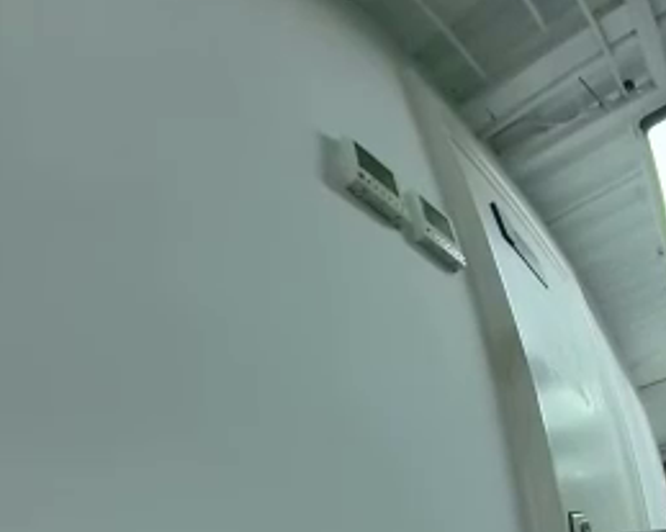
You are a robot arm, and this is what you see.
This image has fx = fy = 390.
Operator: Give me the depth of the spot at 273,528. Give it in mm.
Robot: Around 150 millimeters.
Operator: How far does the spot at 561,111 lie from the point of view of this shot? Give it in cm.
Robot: Around 153.7 centimeters.
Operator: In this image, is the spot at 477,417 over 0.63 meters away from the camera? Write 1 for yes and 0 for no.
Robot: 0
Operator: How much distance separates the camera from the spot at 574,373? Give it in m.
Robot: Around 0.854 meters.
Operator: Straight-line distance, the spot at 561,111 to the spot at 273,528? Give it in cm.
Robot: Around 185.9 centimeters.
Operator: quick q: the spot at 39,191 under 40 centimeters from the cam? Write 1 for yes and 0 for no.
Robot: 1
